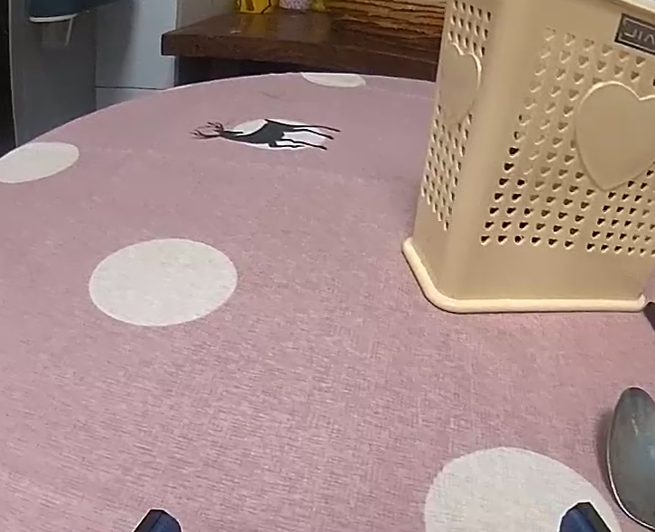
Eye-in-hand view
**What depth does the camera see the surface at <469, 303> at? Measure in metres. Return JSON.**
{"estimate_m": 0.248}

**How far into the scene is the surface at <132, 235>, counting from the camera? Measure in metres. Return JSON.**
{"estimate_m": 0.280}

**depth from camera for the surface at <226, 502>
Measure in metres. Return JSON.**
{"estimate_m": 0.156}

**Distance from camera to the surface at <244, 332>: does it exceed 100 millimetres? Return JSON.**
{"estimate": true}

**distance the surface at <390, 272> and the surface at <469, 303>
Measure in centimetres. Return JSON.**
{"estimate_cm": 4.3}

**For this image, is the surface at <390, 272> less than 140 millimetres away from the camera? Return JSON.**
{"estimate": false}

